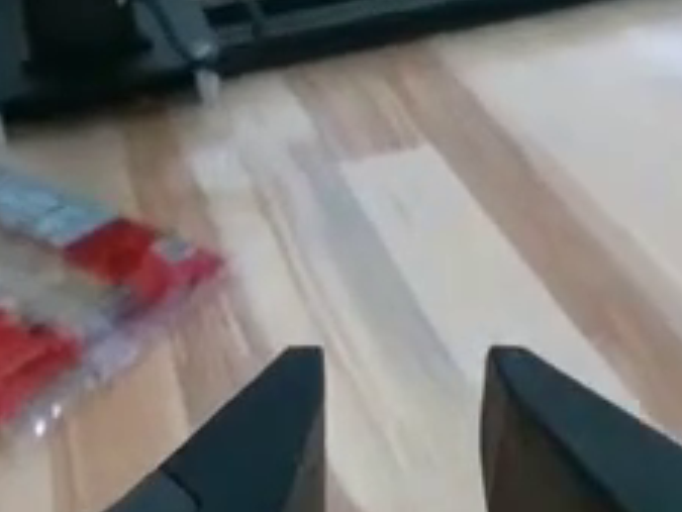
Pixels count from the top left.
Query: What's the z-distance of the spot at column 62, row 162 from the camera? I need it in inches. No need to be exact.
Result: 18
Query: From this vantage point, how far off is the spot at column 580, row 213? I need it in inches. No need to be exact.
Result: 15
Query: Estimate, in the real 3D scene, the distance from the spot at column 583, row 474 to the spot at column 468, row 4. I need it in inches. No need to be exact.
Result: 19
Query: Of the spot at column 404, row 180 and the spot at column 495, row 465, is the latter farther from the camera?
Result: nope
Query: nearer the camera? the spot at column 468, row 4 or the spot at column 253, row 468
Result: spot at column 253, row 468
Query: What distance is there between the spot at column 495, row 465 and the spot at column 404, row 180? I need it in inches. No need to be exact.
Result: 13
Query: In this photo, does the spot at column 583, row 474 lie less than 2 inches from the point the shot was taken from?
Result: nope
